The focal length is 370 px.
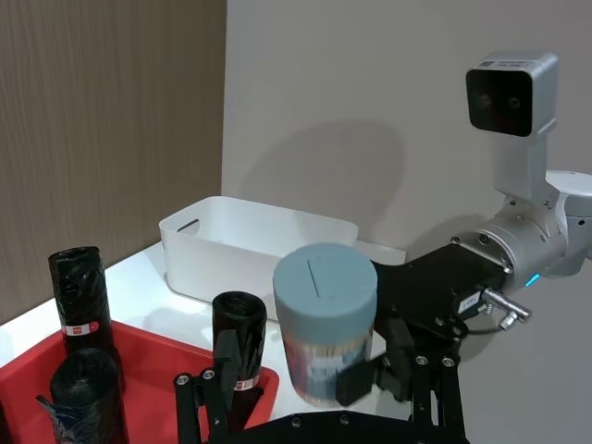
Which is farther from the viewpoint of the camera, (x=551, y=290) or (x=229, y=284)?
(x=551, y=290)

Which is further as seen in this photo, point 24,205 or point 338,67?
point 338,67

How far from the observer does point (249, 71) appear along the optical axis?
0.831m

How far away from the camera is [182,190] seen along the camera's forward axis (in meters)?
0.803

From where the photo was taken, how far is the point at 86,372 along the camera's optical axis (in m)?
0.224

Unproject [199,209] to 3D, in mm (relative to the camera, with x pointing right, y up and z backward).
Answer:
(-182, 14, -676)

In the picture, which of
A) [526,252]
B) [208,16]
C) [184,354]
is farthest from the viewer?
[208,16]

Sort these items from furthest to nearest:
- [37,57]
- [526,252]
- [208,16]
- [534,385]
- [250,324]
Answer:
[534,385] → [208,16] → [37,57] → [250,324] → [526,252]

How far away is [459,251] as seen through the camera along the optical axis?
0.871ft

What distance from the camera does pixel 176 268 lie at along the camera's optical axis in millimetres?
568

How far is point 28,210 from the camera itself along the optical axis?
1.599ft

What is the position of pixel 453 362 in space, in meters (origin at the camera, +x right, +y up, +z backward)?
(0.067, -0.062, -0.155)

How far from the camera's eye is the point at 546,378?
0.801 meters

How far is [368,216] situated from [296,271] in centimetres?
67.5

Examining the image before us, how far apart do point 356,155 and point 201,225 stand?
36.2cm

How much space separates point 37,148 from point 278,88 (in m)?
0.495

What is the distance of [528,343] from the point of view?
0.792 metres

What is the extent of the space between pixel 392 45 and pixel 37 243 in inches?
27.40

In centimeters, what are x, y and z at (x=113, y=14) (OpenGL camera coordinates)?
(-27.7, 30.5, -54.2)

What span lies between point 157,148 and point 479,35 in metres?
0.632

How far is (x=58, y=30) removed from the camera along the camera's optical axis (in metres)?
0.473

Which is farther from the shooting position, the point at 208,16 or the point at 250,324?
the point at 208,16

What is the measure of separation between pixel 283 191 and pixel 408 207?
294 millimetres
